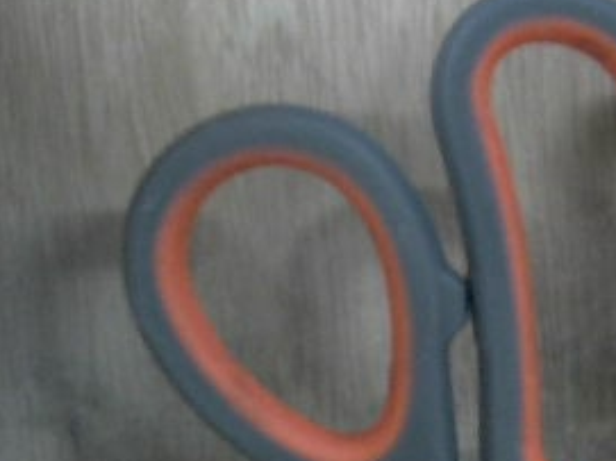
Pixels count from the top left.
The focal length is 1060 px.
Please report the distance between the lens and pixel [473, 55]. Use centimetres. Roughly is fine.
Answer: 14 centimetres.
Compute the depth of pixel [344, 166] in camera coordinates. Use centimetres. Roughly is fine.
Answer: 14 centimetres.
I want to know how far pixel [64, 341] is from the camera. Use centimetres. Roughly is fine.
Answer: 18 centimetres.
Compared to pixel [476, 271], how much farther from the lens is pixel [85, 418] (centimetres)? Roughly is fine.
Answer: 4 centimetres.
What's the distance from my viewpoint to pixel [296, 230] (centimetres)? Roughly is fine.
Answer: 18 centimetres.
